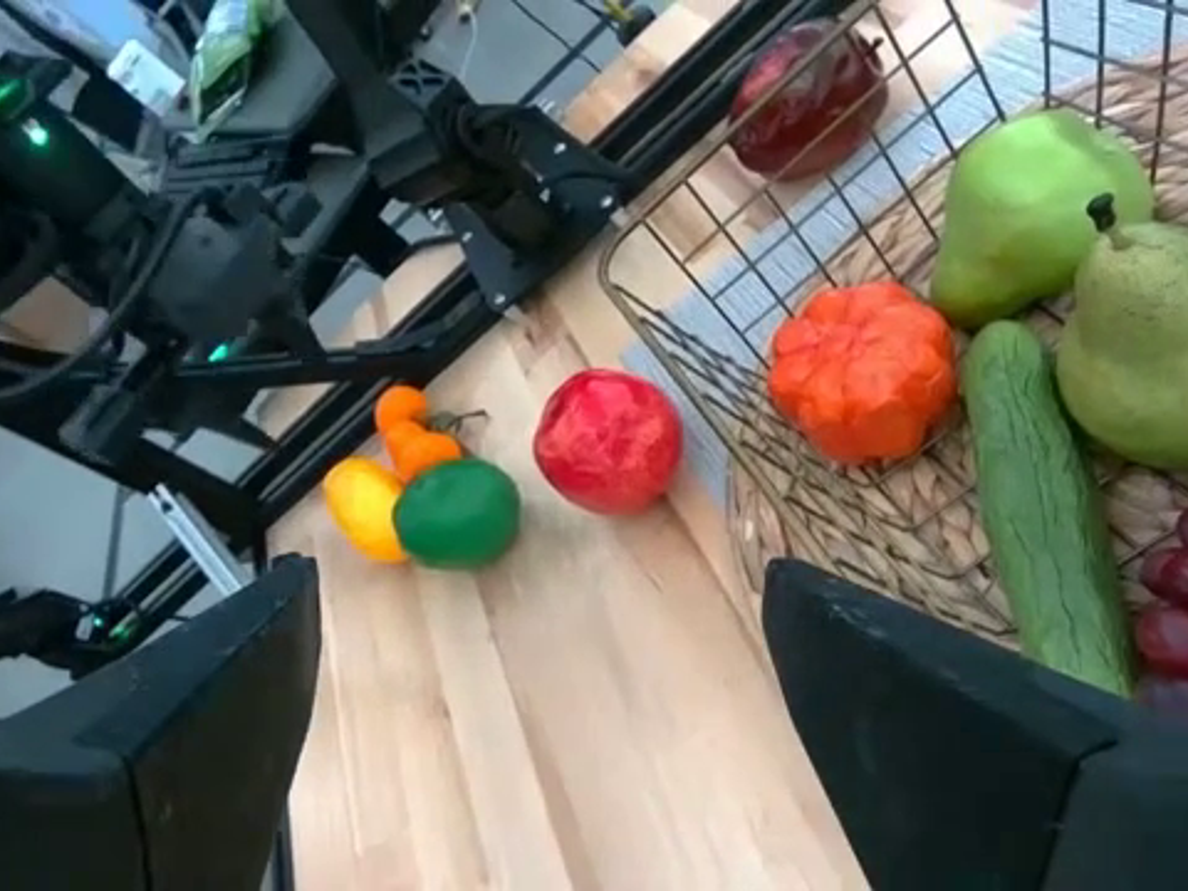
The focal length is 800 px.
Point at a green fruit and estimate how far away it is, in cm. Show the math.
Location: (454, 516)
Edges: (394, 513), (518, 513)
Size in pixels = 518 - 394 = 124 px
True size ≈ 7.9 cm
Distance = focal length · true size / size in pixels = 800 · 7.9 / 124 = 51.0 cm
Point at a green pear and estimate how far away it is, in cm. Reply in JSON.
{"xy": [1038, 164], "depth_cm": 31.3}
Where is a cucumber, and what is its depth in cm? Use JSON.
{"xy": [1043, 518], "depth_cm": 28.2}
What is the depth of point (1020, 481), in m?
0.292
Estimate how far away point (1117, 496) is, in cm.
30.4
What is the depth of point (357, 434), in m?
0.695
